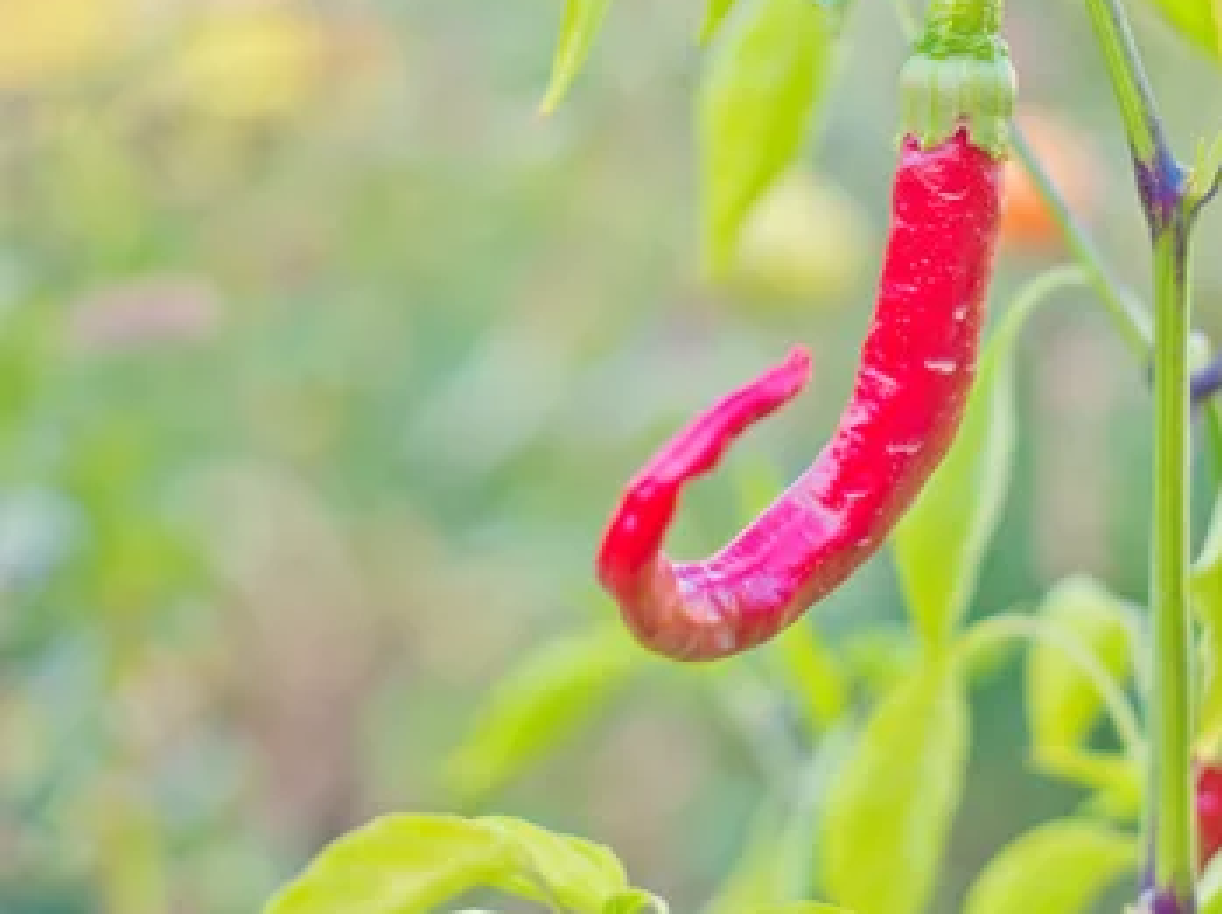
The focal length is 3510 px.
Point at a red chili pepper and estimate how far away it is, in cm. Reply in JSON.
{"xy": [894, 337], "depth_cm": 47.9}
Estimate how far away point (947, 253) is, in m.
0.48
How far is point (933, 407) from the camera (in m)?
0.48
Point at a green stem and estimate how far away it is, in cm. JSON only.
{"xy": [1171, 737], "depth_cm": 48.5}
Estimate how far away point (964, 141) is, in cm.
47.5
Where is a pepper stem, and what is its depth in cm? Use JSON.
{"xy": [968, 5], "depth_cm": 47.2}
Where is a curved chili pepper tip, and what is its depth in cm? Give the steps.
Location: (688, 467)
Endpoints: (600, 579), (800, 348)
Apparent size = sqrt((800 - 600)^2 + (579 - 348)^2) = 306 px
Actual size ≈ 3.9 cm
Distance from the camera = focal length * actual size / apparent size = 3510 * 3.9 / 306 = 44.7 cm
